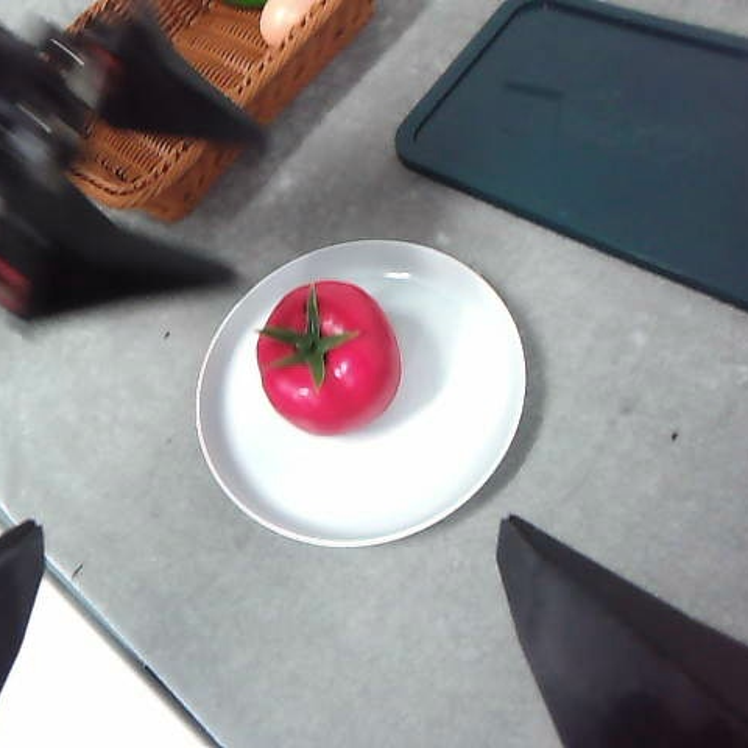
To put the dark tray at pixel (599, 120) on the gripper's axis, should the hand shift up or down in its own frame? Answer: Up.
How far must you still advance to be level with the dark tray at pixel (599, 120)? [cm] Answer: 34.8 centimetres.
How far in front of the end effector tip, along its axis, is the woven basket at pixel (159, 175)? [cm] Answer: 36.8 centimetres.
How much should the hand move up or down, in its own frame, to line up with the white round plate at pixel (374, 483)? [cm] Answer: Down by 12.1 centimetres.
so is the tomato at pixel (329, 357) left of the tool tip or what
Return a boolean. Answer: False
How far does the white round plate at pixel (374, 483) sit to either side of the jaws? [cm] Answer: Right by 5.5 centimetres.
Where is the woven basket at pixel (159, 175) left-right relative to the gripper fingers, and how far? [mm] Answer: Left by 72 millimetres.
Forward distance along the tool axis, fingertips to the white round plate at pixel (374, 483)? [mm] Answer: 226 millimetres.
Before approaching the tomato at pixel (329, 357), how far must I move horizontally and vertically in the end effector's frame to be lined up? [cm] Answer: Right by 2.9 centimetres; down by 4.8 centimetres.
